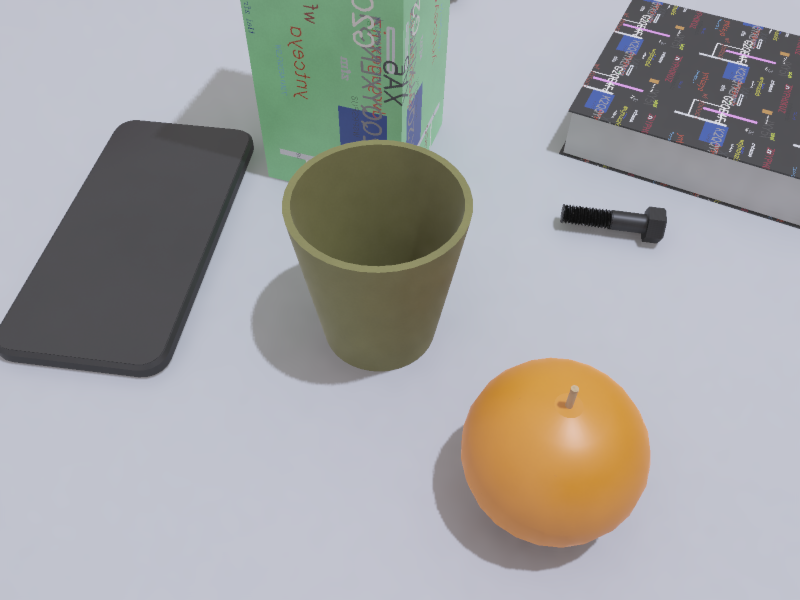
Straight-line distance, the phone at (129,252) to the cup at (378,227): 4.8 in.
The depth of the bolt at (620,220) is 14.5 in.
The depth of the phone at (129,252) is 14.0 in.
Given the cup at (378,227) and point (34,150), the farther one from the lens is point (34,150).
From the viewpoint of this photo, point (240,27) is 19.4 in away.
Of point (543,442) and point (11,44), the one sitting further away is point (11,44).
